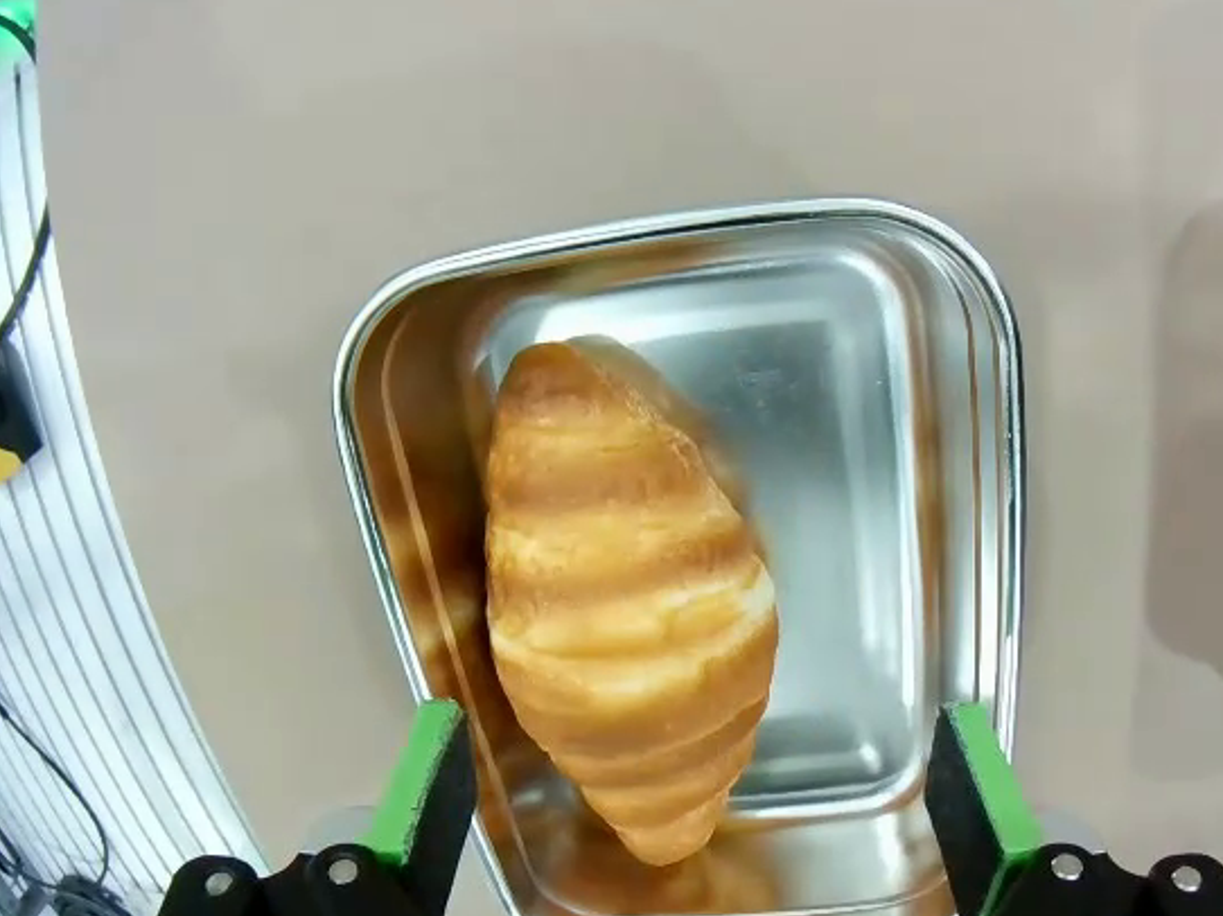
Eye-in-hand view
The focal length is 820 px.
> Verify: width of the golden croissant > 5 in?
no
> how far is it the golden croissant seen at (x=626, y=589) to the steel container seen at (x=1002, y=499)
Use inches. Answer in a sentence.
I get 3.1 in.
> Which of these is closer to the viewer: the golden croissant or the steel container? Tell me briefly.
Closer: the steel container
